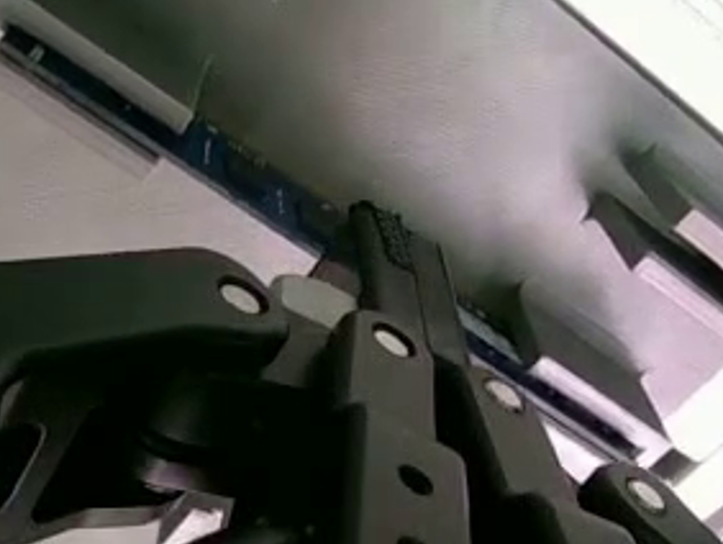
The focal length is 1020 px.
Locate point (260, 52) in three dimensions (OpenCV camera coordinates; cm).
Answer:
(-1.8, -3.8, 18.0)

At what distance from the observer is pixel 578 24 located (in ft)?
0.593

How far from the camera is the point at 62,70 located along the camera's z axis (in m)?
0.156

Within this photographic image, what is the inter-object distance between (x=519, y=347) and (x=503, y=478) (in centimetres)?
8.4

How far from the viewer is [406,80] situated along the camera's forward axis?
0.603 feet

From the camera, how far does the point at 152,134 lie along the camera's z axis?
158mm

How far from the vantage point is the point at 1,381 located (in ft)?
0.286

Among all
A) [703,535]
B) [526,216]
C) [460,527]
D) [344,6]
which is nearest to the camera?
[460,527]

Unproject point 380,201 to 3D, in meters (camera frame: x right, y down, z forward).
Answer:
(0.003, -0.013, 0.195)

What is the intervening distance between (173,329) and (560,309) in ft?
0.381

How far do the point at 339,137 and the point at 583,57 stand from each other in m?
0.045

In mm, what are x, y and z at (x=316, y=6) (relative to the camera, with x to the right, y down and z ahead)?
(-8, -45, 176)

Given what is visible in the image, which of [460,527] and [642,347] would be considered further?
[642,347]

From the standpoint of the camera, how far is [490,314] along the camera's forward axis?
8.16 inches

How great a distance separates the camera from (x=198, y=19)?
6.92 inches

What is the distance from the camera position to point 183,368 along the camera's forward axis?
0.110m

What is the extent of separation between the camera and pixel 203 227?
19.4cm

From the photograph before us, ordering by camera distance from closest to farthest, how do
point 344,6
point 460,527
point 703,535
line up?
1. point 460,527
2. point 703,535
3. point 344,6

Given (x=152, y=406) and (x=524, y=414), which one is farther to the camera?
(x=524, y=414)

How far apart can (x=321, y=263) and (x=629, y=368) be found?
0.273ft

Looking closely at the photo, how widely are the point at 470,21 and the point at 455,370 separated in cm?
7.3

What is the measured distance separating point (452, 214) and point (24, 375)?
11.7 centimetres
